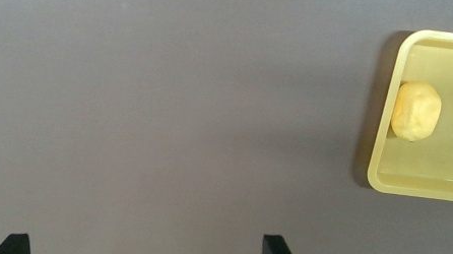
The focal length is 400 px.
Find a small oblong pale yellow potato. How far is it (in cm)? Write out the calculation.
Location: (417, 105)
Opposite edges: (409, 141), (423, 82)
Span in the image = sqrt((423 - 409)^2 + (141 - 82)^2) = 61 px
Real span: about 9.1 cm
Distance from the camera = focal length * real span / span in the image = 400 * 9.1 / 61 = 59.7 cm
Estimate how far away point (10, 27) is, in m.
0.630
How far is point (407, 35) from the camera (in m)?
0.602
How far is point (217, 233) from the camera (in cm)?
69.7
